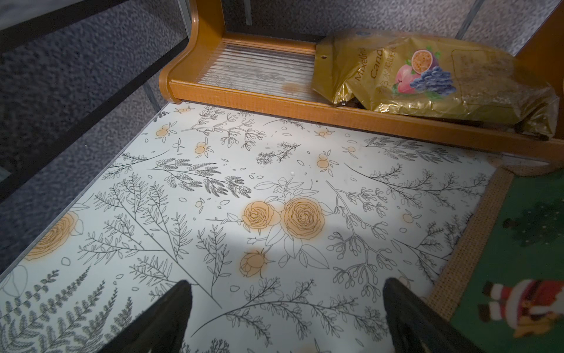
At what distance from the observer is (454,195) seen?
199mm

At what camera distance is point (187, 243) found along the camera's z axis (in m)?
0.16

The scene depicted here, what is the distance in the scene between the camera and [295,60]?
0.34 m

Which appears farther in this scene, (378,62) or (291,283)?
(378,62)

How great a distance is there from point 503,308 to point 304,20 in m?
0.42

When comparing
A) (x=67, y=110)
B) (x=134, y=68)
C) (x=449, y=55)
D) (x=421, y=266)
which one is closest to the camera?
(x=421, y=266)

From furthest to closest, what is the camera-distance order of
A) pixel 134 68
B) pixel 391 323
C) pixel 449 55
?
pixel 134 68
pixel 449 55
pixel 391 323

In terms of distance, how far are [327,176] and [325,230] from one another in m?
0.06

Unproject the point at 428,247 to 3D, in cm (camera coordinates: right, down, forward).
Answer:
(12.2, 5.7, 16.8)

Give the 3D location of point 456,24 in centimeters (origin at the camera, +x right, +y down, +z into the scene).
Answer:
(27.0, -22.3, 31.2)

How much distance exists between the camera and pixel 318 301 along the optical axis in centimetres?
14.3

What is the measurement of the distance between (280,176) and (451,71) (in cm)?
22.9

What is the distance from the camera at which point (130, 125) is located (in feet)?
0.96

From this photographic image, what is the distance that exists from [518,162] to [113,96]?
499 millimetres

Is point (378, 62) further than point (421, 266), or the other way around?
point (378, 62)

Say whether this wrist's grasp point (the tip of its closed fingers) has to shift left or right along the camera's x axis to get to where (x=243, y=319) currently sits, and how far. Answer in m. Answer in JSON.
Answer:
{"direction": "left", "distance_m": 0.029}

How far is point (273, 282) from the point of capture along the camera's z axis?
149mm

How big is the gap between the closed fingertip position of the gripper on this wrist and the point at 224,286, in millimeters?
73

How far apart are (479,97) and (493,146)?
0.06 m

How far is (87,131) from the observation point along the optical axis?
0.777 feet

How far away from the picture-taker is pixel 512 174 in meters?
0.21

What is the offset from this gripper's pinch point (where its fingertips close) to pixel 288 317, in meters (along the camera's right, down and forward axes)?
(0.002, 0.041, 0.041)

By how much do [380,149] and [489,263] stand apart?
131 millimetres

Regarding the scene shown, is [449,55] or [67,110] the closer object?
[67,110]

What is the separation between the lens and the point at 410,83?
0.757ft

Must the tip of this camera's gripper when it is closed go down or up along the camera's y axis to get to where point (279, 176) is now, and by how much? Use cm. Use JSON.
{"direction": "up", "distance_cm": 4.9}

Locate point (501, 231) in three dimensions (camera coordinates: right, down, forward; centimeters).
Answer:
(19.0, 4.6, 17.4)
